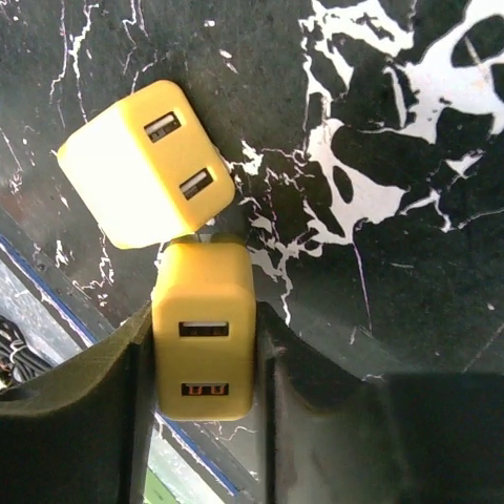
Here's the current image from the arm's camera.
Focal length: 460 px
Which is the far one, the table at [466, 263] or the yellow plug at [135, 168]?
yellow plug

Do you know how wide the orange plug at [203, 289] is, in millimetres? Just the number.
27

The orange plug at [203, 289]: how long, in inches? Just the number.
2.0

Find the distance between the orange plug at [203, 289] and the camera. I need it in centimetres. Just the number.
11.5

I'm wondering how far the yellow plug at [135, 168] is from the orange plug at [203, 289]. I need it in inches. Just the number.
1.5

